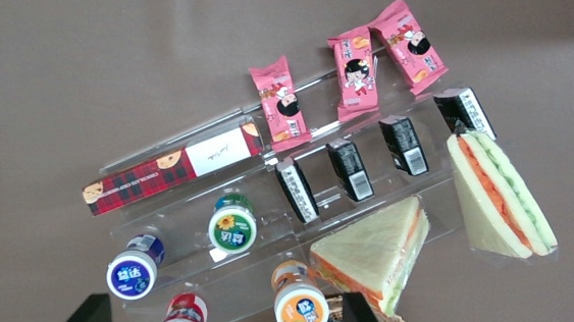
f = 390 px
axial distance tip to the sandwich located at (x=506, y=222)	9.5 in
